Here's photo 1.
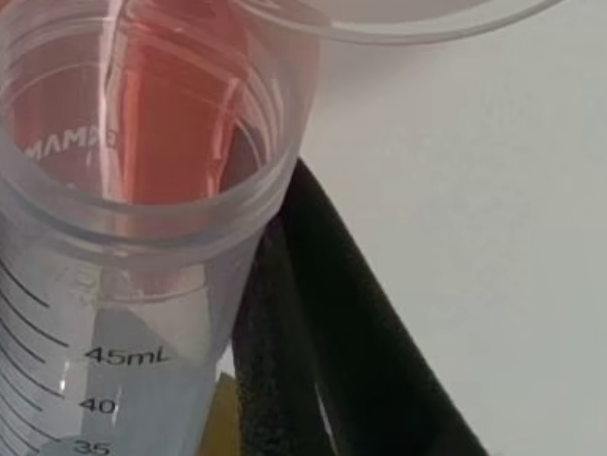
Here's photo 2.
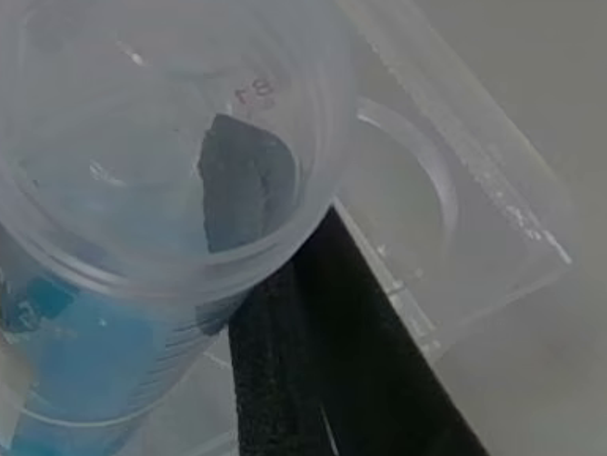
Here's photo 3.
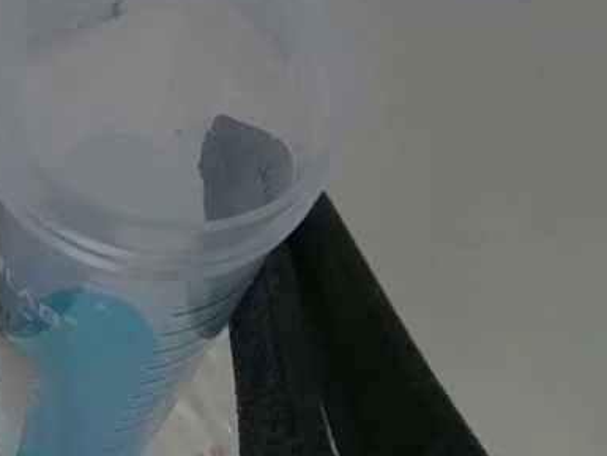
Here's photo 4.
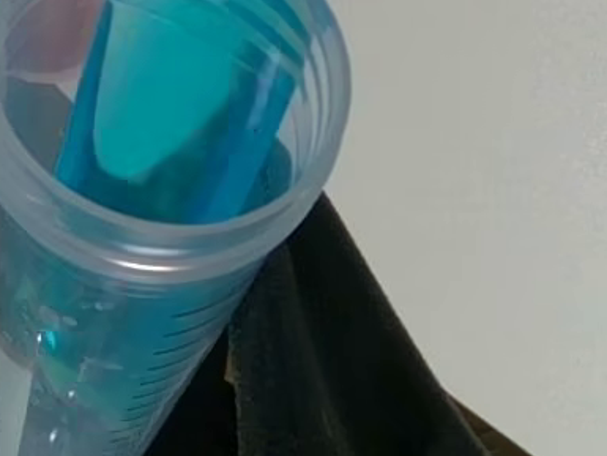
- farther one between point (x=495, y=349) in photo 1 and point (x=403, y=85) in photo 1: Point (x=495, y=349) in photo 1
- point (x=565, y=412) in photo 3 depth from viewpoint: 36.5 centimeters
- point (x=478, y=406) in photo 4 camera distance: 39.4 centimeters
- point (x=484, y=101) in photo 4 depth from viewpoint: 28.3 centimeters
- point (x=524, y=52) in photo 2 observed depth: 26.5 centimeters
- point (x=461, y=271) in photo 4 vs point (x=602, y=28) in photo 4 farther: Point (x=461, y=271) in photo 4
